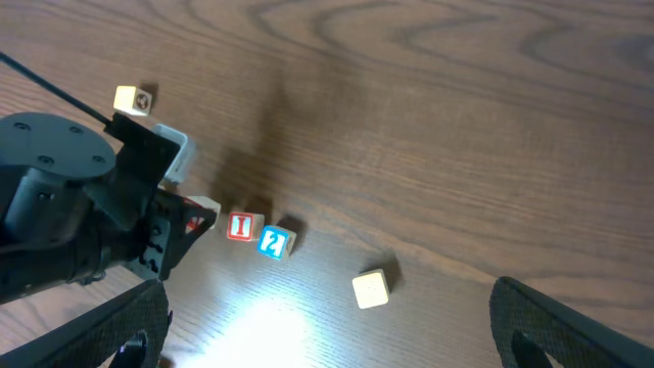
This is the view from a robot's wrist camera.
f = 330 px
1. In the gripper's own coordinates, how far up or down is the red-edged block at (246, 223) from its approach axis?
Down 124 millimetres.
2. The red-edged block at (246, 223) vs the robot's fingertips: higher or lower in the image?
Higher.
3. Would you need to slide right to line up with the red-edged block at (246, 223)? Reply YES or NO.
NO.
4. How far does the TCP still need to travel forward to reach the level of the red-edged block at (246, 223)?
246 millimetres.
